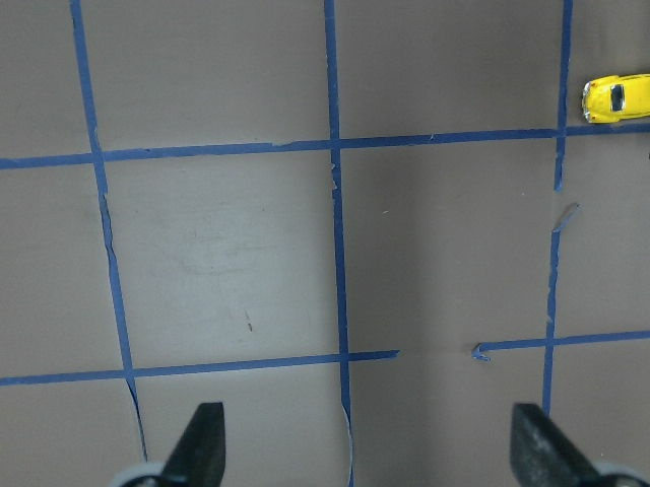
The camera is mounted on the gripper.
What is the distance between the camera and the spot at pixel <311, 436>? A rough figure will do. 56 cm
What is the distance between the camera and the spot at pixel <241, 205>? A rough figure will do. 50 cm
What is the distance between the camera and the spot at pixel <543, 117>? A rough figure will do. 50 cm
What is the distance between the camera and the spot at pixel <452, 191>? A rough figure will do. 51 cm
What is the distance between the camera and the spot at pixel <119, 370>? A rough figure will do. 53 cm
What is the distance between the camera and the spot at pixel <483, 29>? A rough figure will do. 48 cm
